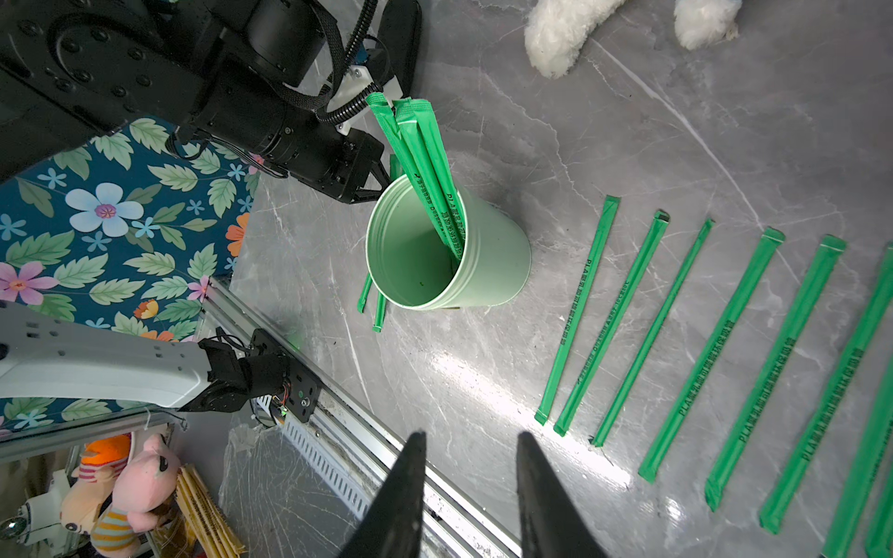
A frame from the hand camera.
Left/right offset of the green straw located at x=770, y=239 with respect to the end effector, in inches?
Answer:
right: 10.3
